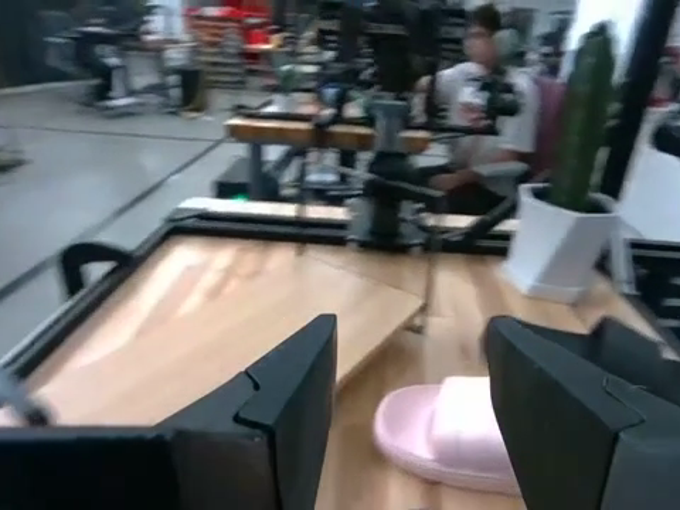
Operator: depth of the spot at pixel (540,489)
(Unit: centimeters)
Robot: 7.7 centimeters.
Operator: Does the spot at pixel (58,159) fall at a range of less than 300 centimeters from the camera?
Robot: No.
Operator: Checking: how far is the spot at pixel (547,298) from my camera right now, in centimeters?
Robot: 66.3 centimeters.
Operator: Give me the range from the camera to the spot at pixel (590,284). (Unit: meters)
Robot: 0.712 meters.
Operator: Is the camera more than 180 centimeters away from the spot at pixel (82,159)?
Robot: Yes.
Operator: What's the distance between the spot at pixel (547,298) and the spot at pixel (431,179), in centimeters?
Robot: 25.5 centimeters.
